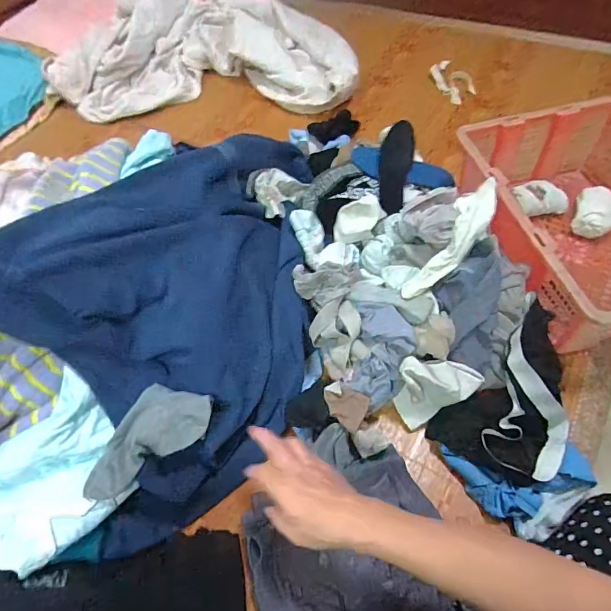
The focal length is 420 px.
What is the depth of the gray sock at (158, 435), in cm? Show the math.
Endpoints: (83, 490), (211, 400)
Real size: about 20.9 cm
Size in pixels = sqrt((211 - 83)^2 + (490 - 400)^2) = 156 px
Depth = focal length * real size / size in pixels = 420 * 20.9 / 156 = 56.3 cm
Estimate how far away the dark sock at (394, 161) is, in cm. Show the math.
Endpoints: (399, 120), (391, 214)
Real size: about 20.3 cm
Size in pixels = sqrt((399 - 391)^2 + (214 - 120)^2) = 94 px
Depth = focal length * real size / size in pixels = 420 * 20.3 / 94 = 90.7 cm
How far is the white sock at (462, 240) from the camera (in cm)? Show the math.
Endpoints: (491, 177), (418, 295)
Real size: about 23.1 cm
Size in pixels = sqrt((491 - 418)^2 + (295 - 177)^2) = 139 px
Depth = focal length * real size / size in pixels = 420 * 23.1 / 139 = 69.8 cm
